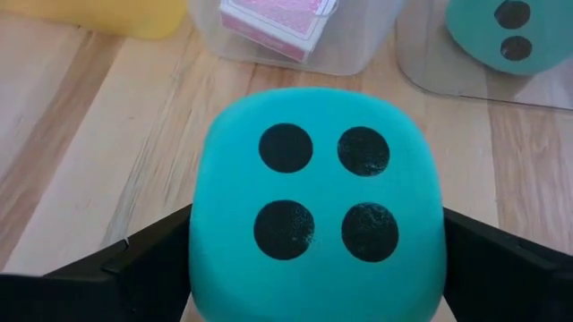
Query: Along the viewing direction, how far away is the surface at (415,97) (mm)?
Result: Its depth is about 198 millimeters.
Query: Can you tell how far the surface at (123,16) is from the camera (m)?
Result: Approximately 0.195 meters.
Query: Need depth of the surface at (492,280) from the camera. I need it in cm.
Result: Maybe 7.1 centimeters.
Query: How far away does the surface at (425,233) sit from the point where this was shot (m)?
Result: About 0.081 meters from the camera.
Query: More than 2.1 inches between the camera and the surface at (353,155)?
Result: yes
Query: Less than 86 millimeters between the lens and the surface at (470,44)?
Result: no
